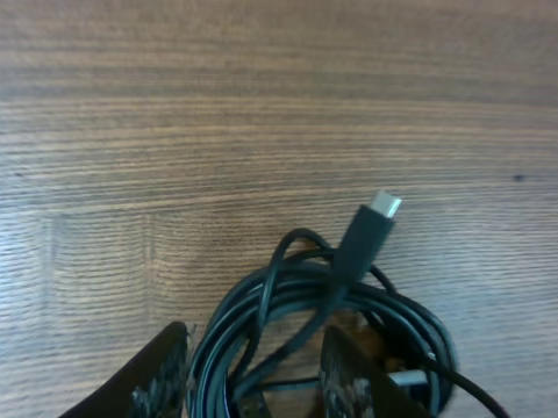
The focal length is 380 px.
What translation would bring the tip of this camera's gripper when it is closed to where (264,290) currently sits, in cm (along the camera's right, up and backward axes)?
(0.1, 0.6, -3.6)

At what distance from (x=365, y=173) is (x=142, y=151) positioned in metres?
0.099

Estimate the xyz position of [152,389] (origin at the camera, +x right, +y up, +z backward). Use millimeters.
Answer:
(-22, -32, -64)

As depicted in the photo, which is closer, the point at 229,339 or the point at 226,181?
the point at 229,339

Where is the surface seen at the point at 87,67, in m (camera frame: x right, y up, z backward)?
(-0.079, 0.058, -0.151)

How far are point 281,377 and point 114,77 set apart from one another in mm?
141

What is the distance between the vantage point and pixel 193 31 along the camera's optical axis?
165 mm

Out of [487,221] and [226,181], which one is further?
[487,221]

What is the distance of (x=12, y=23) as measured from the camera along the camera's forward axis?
0.146 meters

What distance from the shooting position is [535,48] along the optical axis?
0.215 m

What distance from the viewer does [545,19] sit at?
22.1cm

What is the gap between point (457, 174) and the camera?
0.619 feet

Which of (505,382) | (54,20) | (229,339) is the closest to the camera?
(229,339)

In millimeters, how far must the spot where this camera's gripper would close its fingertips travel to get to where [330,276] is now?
41

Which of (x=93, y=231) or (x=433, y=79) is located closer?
(x=93, y=231)

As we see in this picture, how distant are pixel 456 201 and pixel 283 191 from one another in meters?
0.087

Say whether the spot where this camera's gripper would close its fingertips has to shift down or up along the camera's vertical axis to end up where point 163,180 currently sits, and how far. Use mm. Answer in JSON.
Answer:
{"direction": "up", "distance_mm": 46}

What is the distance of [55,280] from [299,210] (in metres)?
0.100

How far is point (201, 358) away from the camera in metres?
0.129

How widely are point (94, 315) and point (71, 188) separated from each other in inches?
1.94

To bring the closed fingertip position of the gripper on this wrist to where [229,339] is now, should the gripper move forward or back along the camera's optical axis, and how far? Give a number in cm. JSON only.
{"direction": "forward", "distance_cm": 3.4}

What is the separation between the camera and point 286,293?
135mm

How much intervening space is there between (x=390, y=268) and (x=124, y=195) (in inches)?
4.64

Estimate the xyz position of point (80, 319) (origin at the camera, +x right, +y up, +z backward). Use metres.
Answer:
(-0.074, -0.041, -0.136)

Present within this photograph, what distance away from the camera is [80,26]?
15.3cm

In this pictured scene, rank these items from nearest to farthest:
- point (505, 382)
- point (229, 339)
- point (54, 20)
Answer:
point (229, 339) < point (54, 20) < point (505, 382)

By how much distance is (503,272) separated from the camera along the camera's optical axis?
18.7 cm
